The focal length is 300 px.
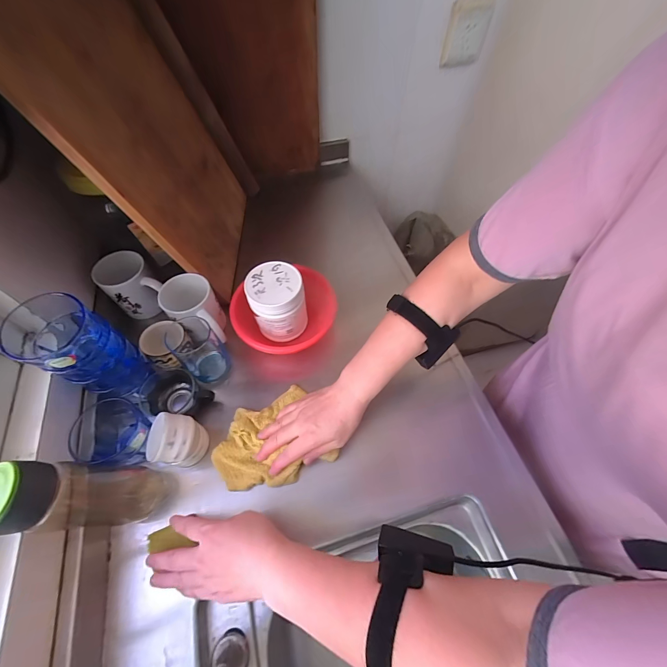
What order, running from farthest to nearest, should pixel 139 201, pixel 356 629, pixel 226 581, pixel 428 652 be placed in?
pixel 139 201
pixel 226 581
pixel 356 629
pixel 428 652

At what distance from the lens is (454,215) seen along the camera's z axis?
979 mm

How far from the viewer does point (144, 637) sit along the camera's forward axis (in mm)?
515

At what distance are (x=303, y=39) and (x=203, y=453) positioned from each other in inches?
29.90

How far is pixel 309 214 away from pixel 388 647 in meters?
0.907

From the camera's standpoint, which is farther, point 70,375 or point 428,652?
point 70,375

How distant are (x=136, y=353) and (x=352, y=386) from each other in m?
0.315

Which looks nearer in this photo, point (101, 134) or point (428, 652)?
point (428, 652)

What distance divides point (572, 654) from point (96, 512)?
424 millimetres

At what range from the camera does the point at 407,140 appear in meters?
0.855

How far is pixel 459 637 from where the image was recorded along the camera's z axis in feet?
0.632

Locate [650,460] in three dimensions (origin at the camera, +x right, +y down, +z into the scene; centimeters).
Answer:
(22.2, 8.9, 21.1)

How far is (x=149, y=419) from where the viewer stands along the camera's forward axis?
1.381 feet

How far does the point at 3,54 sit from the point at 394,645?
1.867 feet

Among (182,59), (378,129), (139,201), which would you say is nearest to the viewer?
(139,201)

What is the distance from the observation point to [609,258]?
0.734 ft

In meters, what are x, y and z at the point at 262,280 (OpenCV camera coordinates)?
(-0.109, -0.082, 0.463)

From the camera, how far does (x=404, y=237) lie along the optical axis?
103.1cm

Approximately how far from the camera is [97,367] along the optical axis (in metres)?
0.369

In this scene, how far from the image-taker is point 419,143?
0.878 m

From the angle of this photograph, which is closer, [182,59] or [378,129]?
[182,59]

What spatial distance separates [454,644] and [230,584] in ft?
0.737

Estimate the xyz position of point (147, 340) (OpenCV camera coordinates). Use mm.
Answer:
(-290, 10, 468)
